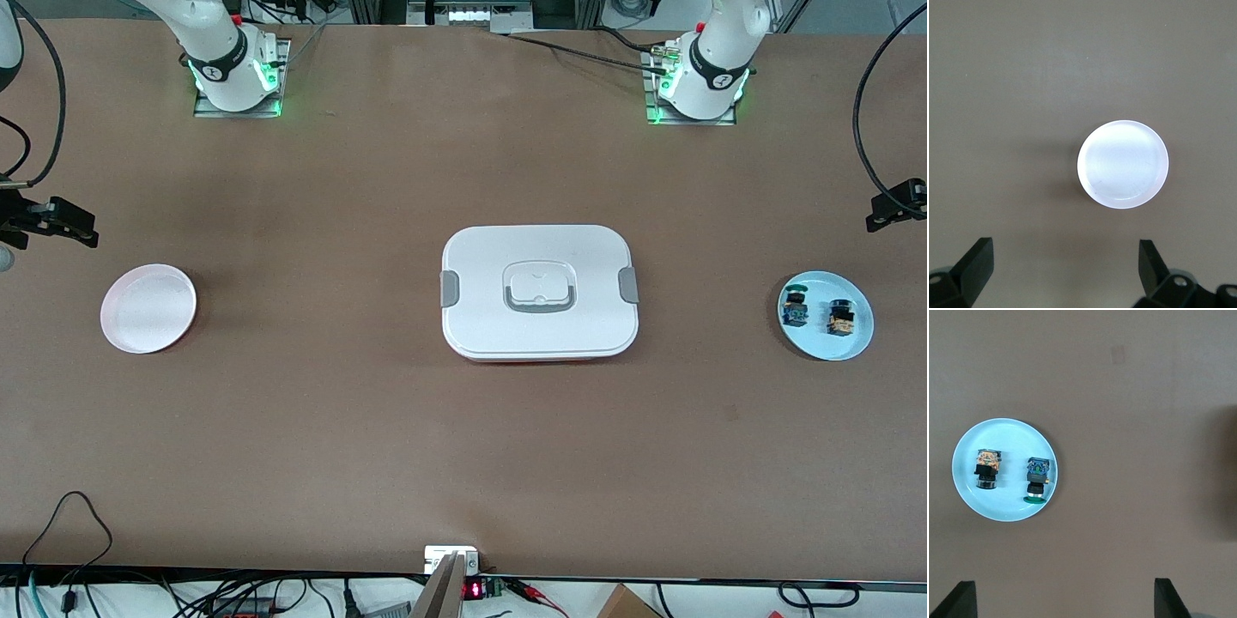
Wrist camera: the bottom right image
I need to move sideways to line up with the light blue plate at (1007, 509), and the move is 13.5 cm left.
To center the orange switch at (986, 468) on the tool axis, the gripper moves 15.8 cm left and 3.7 cm up.
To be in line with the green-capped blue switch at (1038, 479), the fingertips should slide 7.2 cm left.
